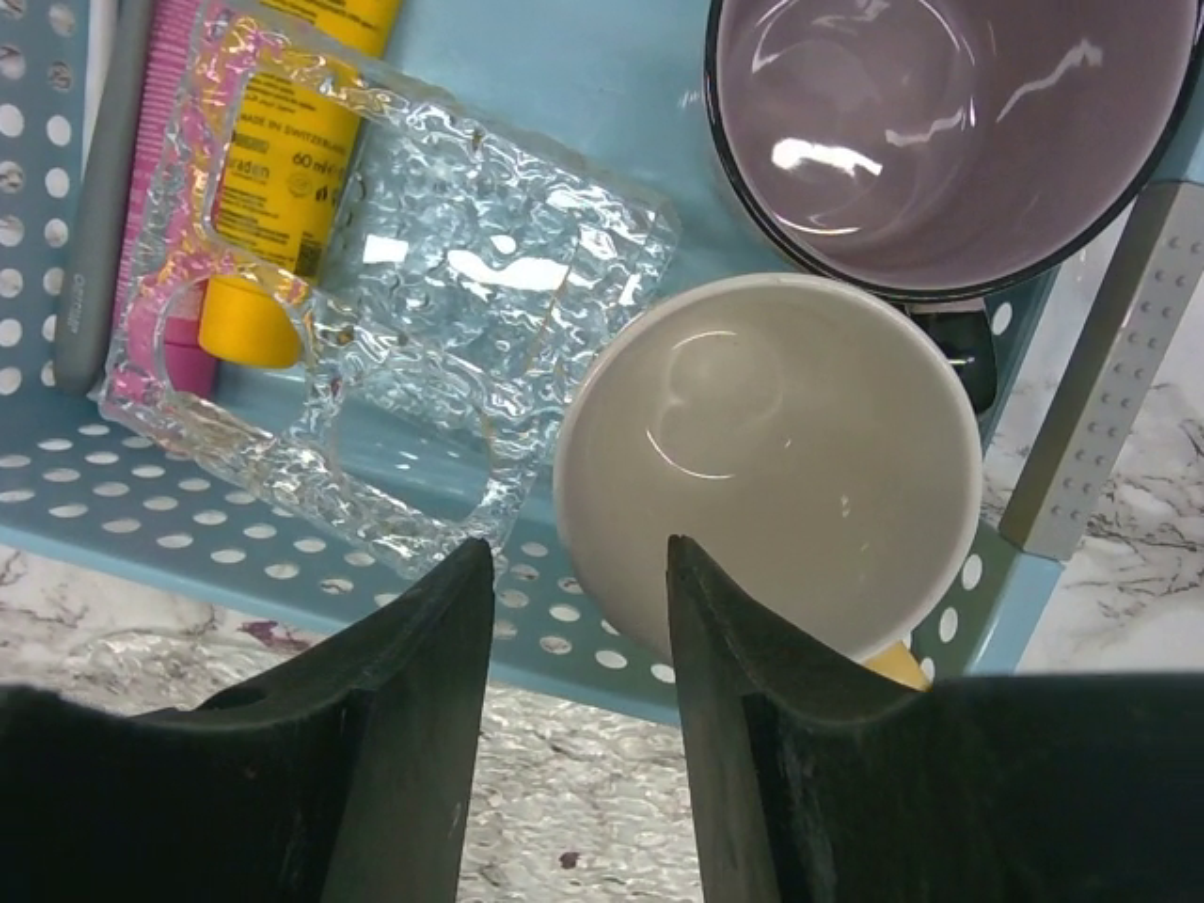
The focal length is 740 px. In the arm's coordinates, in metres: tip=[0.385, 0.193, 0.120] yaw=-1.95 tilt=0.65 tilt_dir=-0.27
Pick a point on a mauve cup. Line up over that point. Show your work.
Mauve cup: at (926, 149)
Where the gripper would land: (578, 553)
Offset right in the picture ≈ 0.093 m
Offset up in the picture ≈ 0.090 m
Picture right, in the arm's axes = (cos(yaw), sin(yaw)) = (cos(-1.95), sin(-1.95)) = (-0.370, -0.929)
Picture up, in the arm's axes = (-sin(yaw), cos(yaw)) = (0.929, -0.370)
Move = offset right · picture right + offset up · picture up = 0.093 · (-0.370, -0.929) + 0.090 · (0.929, -0.370) = (0.049, -0.120) m
Goal = tip + move = (0.385, 0.193) + (0.049, -0.120) = (0.434, 0.073) m
Distance to move = √(0.049² + (-0.120)²) = 0.130 m
Lined up to begin with (within 0.02 m)? 0.130 ≥ 0.02, so no
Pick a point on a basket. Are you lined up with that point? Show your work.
Basket: at (95, 497)
Where the gripper would land: (578, 553)
Offset right in the picture ≈ -0.138 m
Offset up in the picture ≈ 0.000 m
Picture right, in the arm's axes = (cos(yaw), sin(yaw)) = (cos(-1.95), sin(-1.95)) = (-0.370, -0.929)
Picture up, in the arm's axes = (-sin(yaw), cos(yaw)) = (0.929, -0.370)
Move = offset right · picture right + offset up · picture up = -0.138 · (-0.370, -0.929) + 0.000 · (0.929, -0.370) = (0.051, 0.128) m
Goal = tip + move = (0.385, 0.193) + (0.051, 0.128) = (0.436, 0.321) m
Distance to move = √(0.051² + 0.128²) = 0.138 m
Lined up (within 0.02 m)? 0.138 ≥ 0.02, so no
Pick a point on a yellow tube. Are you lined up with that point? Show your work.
Yellow tube: at (294, 136)
Where the gripper would land: (578, 553)
Offset right in the picture ≈ -0.084 m
Offset up in the picture ≈ 0.095 m
Picture right, in the arm's axes = (cos(yaw), sin(yaw)) = (cos(-1.95), sin(-1.95)) = (-0.370, -0.929)
Picture up, in the arm's axes = (-sin(yaw), cos(yaw)) = (0.929, -0.370)
Move = offset right · picture right + offset up · picture up = -0.084 · (-0.370, -0.929) + 0.095 · (0.929, -0.370) = (0.119, 0.043) m
Goal = tip + move = (0.385, 0.193) + (0.119, 0.043) = (0.504, 0.236) m
Distance to move = √(0.119² + 0.043²) = 0.127 m
Lined up (within 0.02 m)? 0.127 ≥ 0.02, so no
